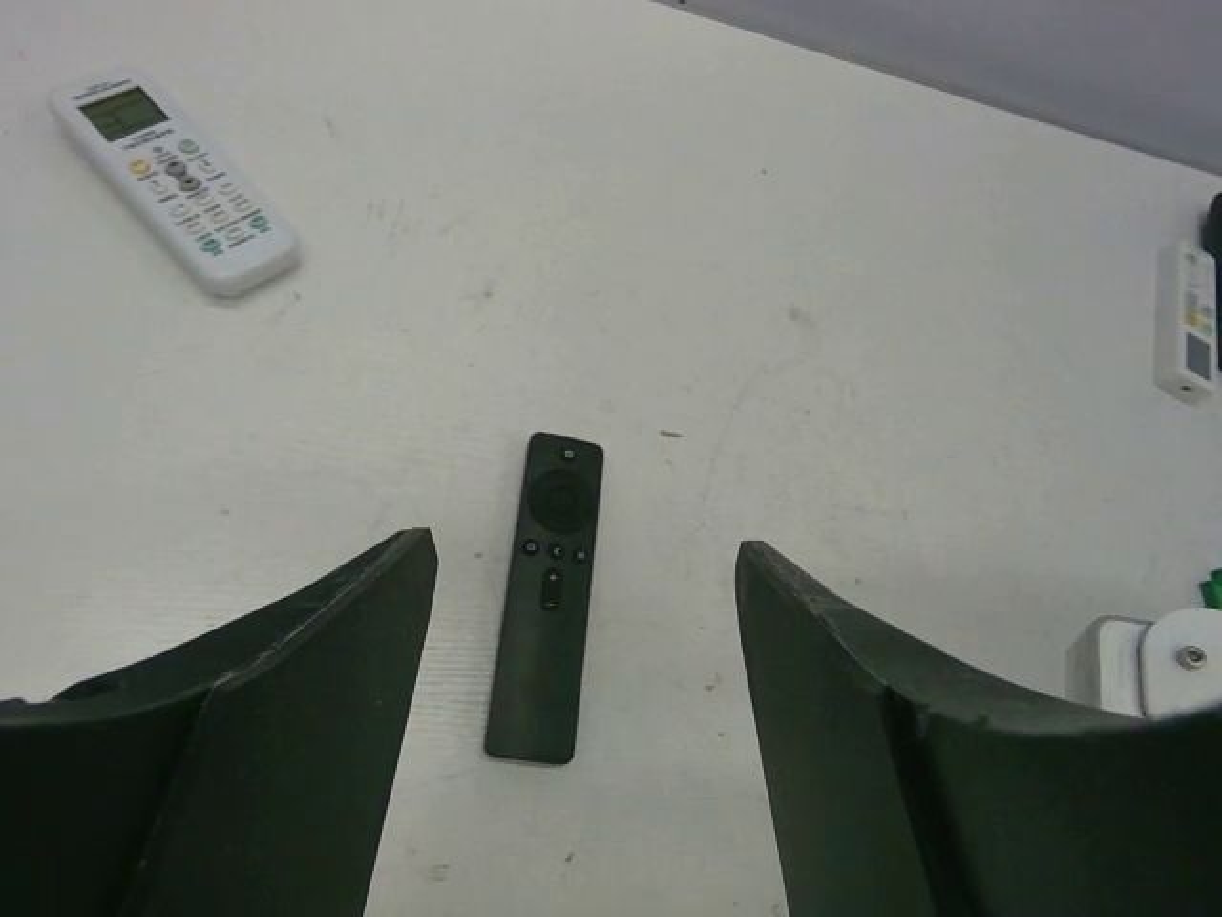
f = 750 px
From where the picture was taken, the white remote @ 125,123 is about 35.4 centimetres away.
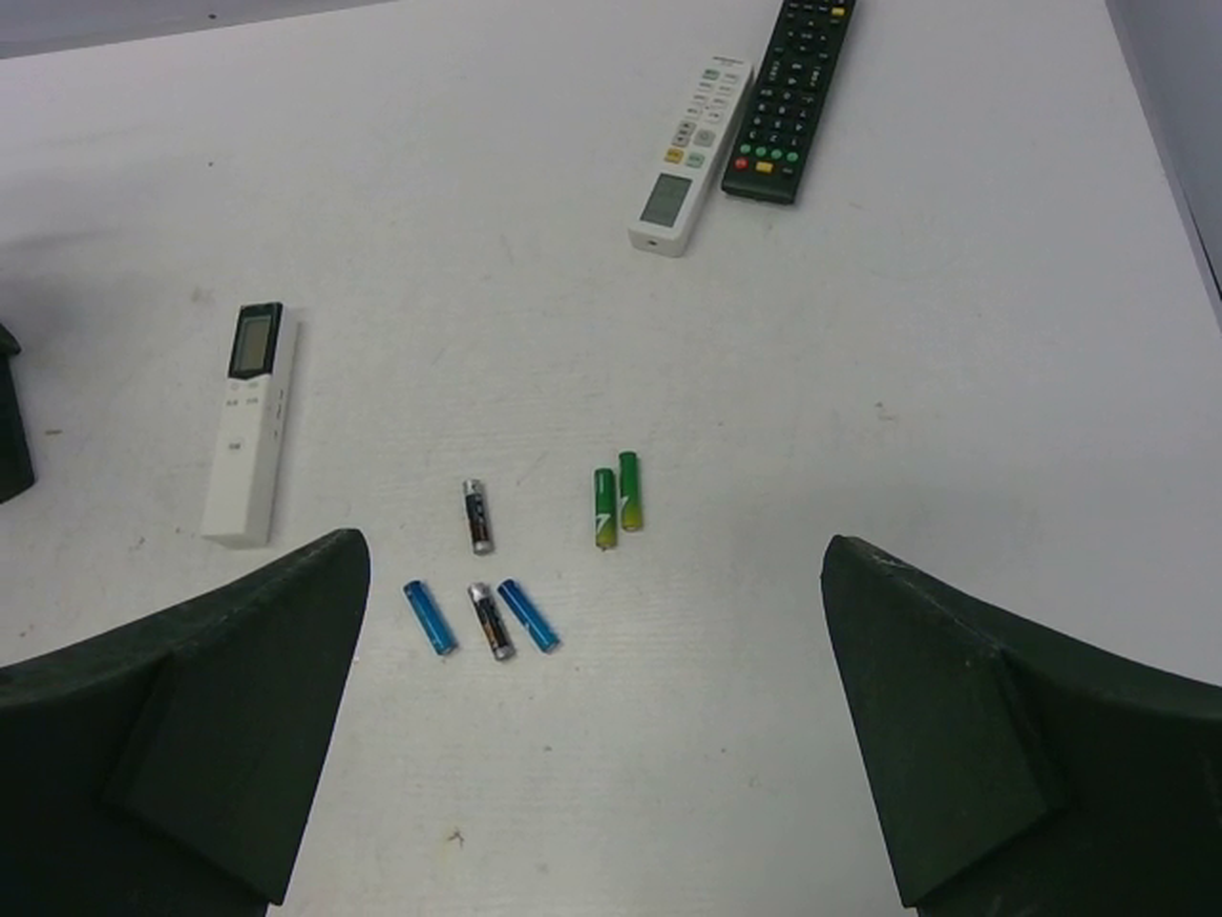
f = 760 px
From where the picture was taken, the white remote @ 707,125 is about 47.6 centimetres away.
